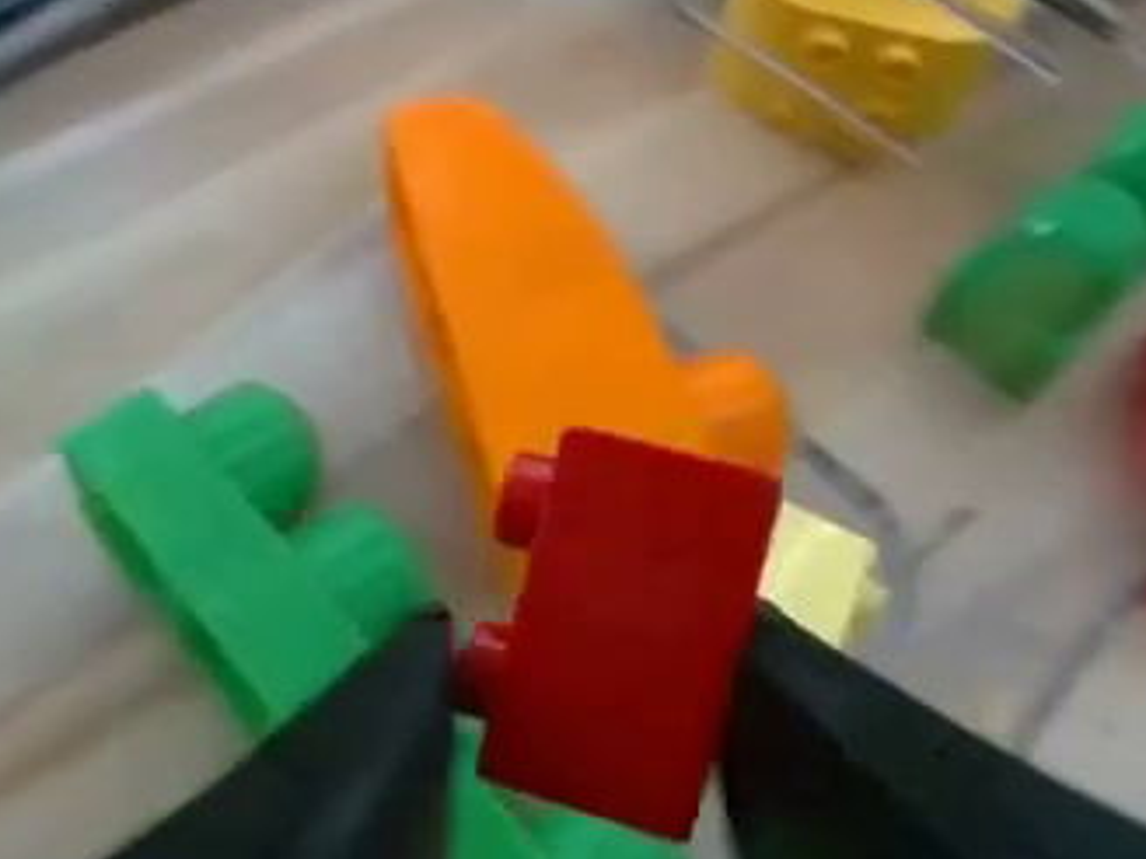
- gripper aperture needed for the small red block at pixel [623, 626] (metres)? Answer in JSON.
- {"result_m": 0.018}
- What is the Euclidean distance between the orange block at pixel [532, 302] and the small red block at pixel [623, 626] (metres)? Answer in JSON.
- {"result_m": 0.127}
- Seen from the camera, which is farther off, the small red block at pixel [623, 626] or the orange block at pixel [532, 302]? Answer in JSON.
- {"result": "orange block"}
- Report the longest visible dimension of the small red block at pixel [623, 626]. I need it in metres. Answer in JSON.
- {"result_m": 0.030}
